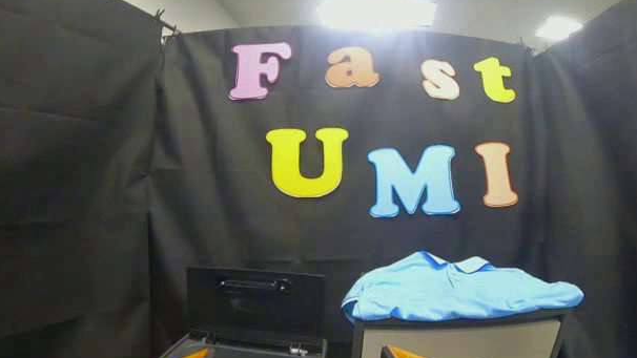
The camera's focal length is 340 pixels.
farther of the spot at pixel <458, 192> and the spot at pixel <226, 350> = spot at pixel <458, 192>
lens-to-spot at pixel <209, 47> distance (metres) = 1.39
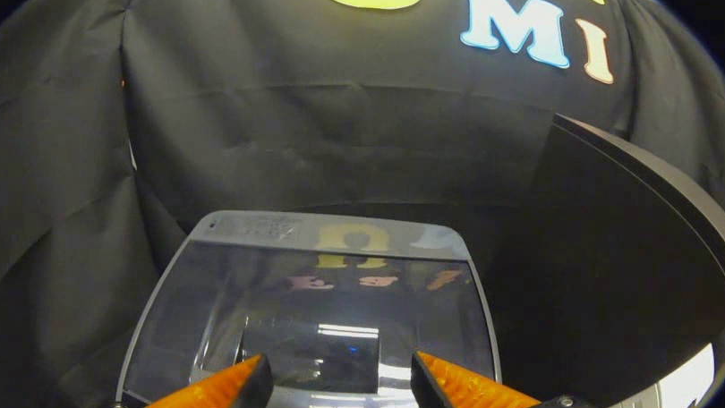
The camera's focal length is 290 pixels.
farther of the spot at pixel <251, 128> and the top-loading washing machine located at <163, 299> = spot at pixel <251, 128>
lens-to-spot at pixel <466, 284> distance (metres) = 0.28
